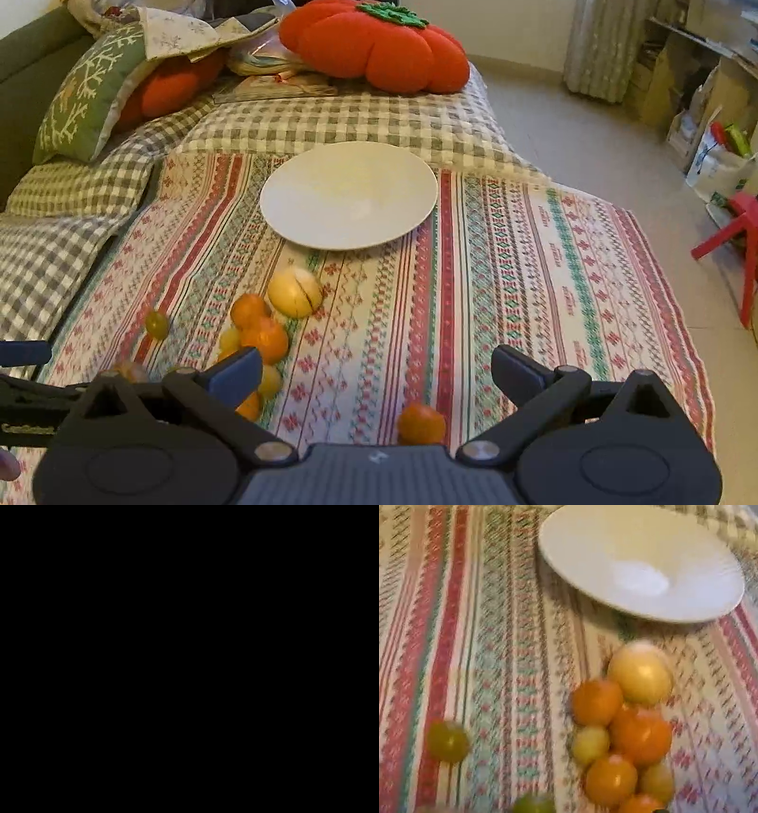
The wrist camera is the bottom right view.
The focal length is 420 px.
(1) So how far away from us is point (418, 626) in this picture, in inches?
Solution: Estimated at 13.2 inches.
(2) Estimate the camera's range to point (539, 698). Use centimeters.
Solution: Close to 30.2 centimeters.
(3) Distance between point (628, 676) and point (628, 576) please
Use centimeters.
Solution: 14.6 centimeters
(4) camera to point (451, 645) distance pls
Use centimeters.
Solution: I'd estimate 32.6 centimeters.
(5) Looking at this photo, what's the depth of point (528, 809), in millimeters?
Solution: Estimated at 225 millimeters.
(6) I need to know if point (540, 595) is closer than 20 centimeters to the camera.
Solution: Nope
